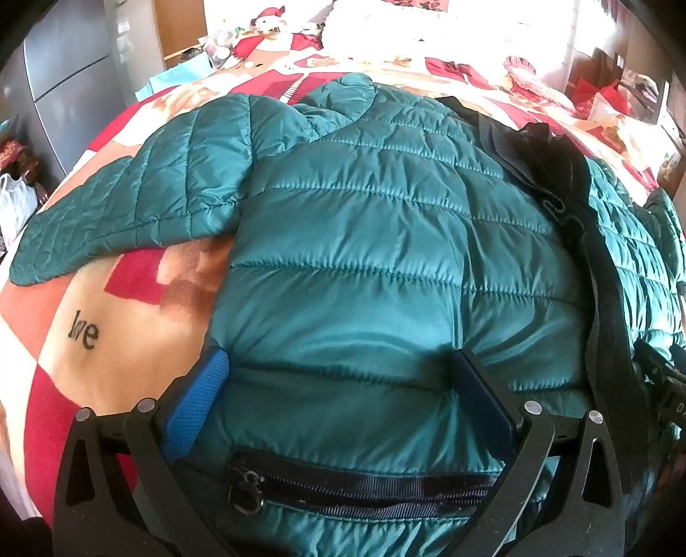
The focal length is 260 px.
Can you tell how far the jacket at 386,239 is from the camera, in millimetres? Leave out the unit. 119
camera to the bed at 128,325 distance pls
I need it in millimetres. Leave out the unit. 123
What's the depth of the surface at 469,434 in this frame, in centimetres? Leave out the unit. 7.5
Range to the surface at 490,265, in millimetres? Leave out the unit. 113
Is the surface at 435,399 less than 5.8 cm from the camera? no
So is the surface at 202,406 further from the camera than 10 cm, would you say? no
